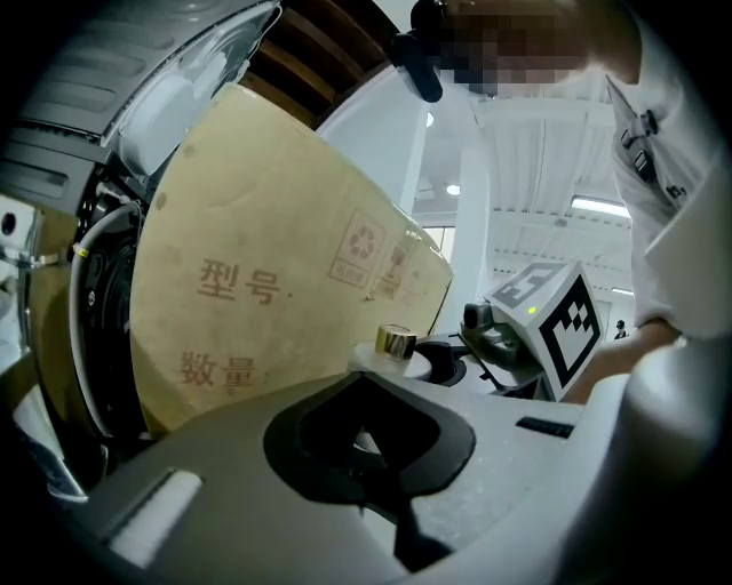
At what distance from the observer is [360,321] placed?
0.203 metres

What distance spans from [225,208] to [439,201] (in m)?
6.748

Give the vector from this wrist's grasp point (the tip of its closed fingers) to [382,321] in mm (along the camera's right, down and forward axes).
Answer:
(15, -11, 126)

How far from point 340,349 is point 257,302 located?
10.8 cm

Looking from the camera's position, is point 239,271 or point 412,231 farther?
point 412,231

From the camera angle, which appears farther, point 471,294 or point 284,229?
point 471,294

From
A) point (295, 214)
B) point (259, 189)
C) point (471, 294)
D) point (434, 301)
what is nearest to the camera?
point (259, 189)

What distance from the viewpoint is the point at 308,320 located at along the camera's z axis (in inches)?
6.02

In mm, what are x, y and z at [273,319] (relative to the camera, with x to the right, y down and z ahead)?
(-75, 23, 130)

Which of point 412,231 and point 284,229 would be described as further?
point 412,231

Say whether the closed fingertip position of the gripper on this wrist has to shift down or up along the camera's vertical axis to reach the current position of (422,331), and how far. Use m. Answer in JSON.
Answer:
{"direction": "down", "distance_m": 0.044}

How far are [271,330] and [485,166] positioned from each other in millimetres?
1969

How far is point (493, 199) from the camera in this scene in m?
2.202

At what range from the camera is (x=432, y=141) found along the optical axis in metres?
2.734

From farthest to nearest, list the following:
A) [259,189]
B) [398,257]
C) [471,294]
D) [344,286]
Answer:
1. [471,294]
2. [398,257]
3. [344,286]
4. [259,189]

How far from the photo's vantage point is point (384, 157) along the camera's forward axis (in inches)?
28.48

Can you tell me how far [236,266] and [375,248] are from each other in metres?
0.132

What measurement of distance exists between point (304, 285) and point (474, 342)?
15.5cm

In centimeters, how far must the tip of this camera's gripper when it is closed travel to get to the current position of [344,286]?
8.9

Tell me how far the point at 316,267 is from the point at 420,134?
96.9cm

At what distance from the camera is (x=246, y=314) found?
0.114m

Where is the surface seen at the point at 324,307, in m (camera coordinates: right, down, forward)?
(-0.040, 0.016, 0.161)

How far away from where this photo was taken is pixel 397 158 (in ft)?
2.204

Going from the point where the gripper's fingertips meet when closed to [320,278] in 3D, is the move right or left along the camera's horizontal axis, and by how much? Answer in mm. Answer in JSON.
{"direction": "left", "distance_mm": 48}

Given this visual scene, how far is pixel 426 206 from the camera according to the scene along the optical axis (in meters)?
5.978

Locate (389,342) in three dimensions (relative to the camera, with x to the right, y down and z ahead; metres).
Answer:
(0.019, 0.041, 0.133)

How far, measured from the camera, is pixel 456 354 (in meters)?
0.141
